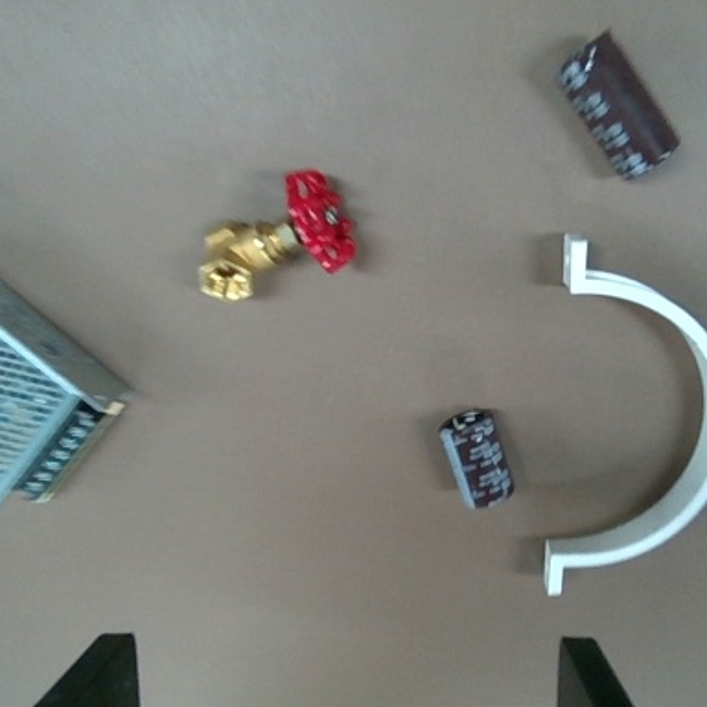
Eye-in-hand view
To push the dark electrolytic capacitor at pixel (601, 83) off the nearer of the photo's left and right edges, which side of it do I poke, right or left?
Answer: left
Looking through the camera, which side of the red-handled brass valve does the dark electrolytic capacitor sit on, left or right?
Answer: right
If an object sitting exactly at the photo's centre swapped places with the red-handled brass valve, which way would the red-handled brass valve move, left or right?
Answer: right
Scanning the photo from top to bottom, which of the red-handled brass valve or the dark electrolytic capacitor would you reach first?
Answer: the dark electrolytic capacitor
